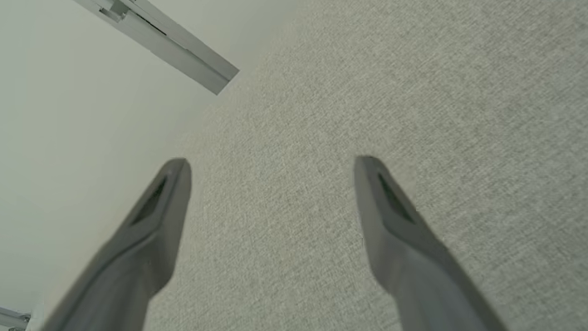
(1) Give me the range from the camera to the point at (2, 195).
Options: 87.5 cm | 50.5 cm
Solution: 87.5 cm
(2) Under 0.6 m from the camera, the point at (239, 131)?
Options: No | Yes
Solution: Yes
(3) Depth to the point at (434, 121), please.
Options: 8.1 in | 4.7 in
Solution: 8.1 in
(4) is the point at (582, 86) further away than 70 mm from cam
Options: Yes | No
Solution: Yes
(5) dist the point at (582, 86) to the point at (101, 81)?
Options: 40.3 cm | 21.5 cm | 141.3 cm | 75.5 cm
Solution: 75.5 cm
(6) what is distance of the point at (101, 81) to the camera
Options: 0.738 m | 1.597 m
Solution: 0.738 m
